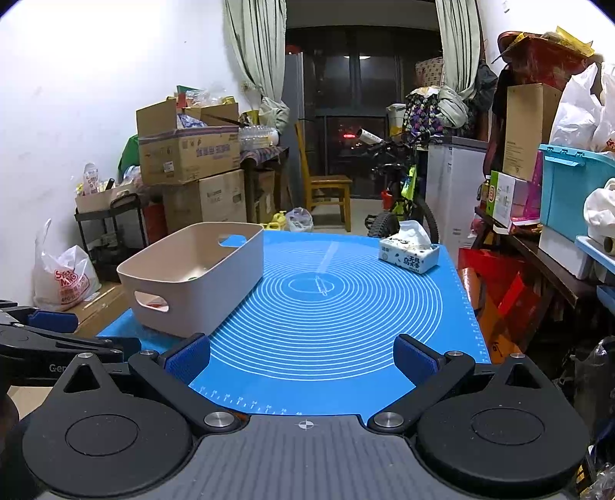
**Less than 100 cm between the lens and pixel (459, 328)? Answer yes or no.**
yes

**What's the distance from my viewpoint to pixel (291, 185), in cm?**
246.2 cm

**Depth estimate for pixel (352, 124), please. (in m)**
3.077 m

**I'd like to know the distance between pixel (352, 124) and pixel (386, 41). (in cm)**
120.9 cm

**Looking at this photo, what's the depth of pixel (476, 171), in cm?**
136.6 cm

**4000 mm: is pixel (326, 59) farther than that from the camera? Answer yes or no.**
no

